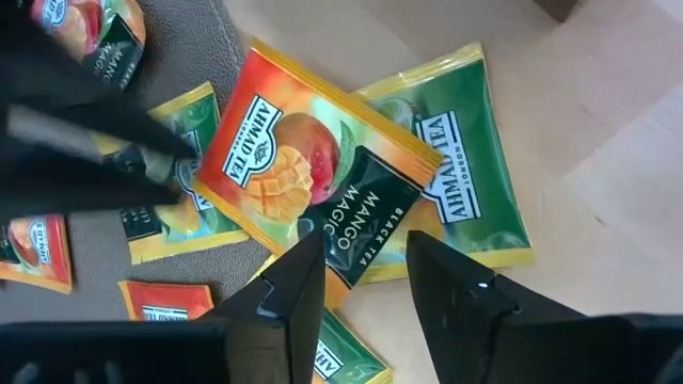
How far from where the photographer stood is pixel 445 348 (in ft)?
0.26

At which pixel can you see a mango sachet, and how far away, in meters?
(308, 160), 0.118 meters

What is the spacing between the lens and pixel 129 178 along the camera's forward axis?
129 millimetres

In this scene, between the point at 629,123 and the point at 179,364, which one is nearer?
the point at 179,364

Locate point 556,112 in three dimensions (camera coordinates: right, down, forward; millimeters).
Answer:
(58, -21, 92)

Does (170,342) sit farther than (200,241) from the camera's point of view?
No

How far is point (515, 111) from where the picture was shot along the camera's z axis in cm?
9.6

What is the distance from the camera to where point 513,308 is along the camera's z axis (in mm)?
61

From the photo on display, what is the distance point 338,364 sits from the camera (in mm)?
128

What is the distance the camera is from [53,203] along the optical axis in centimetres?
10.9

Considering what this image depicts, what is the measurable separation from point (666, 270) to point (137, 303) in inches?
8.09

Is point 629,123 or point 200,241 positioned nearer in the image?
point 629,123

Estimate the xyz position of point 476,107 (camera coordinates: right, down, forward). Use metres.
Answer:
(0.038, -0.024, 0.098)

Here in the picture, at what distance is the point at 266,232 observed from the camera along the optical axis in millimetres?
131

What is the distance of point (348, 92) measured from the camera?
0.11 metres

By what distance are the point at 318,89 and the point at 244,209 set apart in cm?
5.3

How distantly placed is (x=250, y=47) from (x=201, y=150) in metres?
0.04

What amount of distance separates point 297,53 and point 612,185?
10.2 cm
